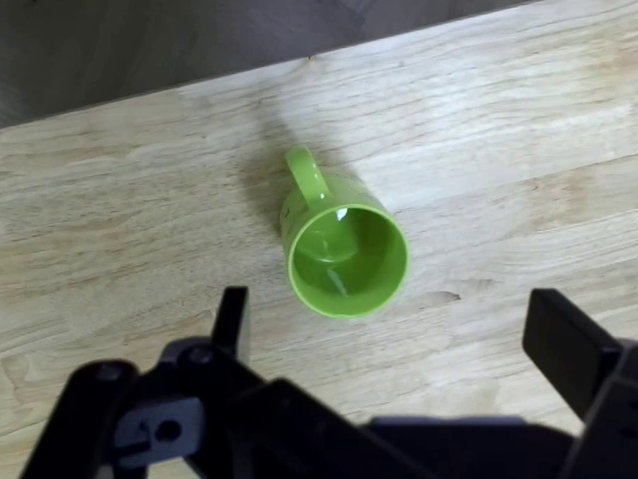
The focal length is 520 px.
Q: The mug seen at x=347, y=263 — depth (centimeters)?
A: I'd estimate 43.1 centimetres.
Q: How far is the point at x=164, y=19 from where the picture was taken (centimeters)?
A: The point at x=164, y=19 sits about 99.1 centimetres away.
Q: For the log: distance between the point at x=194, y=113 and the mug seen at x=347, y=263 (centimeters)?
A: The distance is about 17.1 centimetres.
Q: Let me know the depth of the point at x=493, y=214. (Unit: centimeters)
A: 46.0 centimetres, roughly.
Q: Distance, the point at x=493, y=214 to the point at x=27, y=344 (centimeters)?
A: About 42.7 centimetres.
Q: Can you tell how far the point at x=471, y=59 is from the camera (centimeters)?
A: The camera is 40.8 centimetres from the point at x=471, y=59.
Q: Give me the range from the camera to the point at x=194, y=113. (Unit: centimeters)
A: 39.3 centimetres, roughly.
Q: Report the point-to-point distance between the point at x=558, y=80 and the point at x=43, y=248. (Unit: centimeters)
A: About 43.9 centimetres, straight-line.
